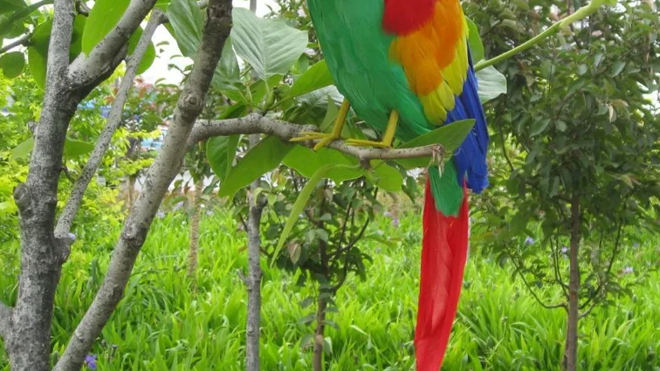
The width of the slender twig at x=297, y=131 is 12 mm.
Measured end to end, the slender twig at x=297, y=131 is approximately 177 mm.
